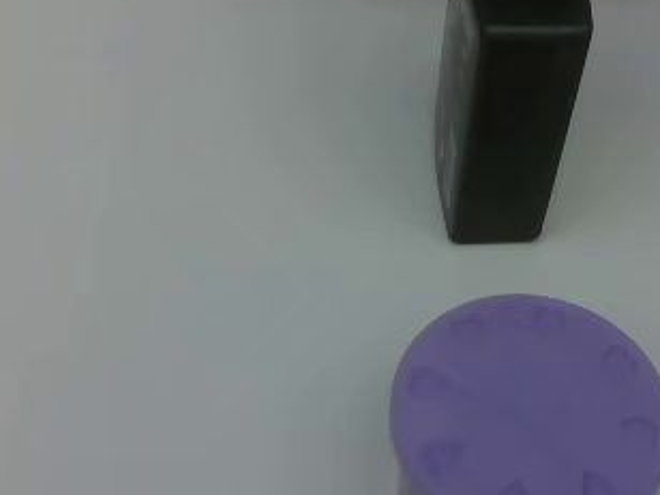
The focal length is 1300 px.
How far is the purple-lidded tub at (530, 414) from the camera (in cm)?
34.0
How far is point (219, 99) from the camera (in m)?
0.487
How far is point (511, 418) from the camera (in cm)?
35.0
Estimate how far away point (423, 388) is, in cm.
35.5
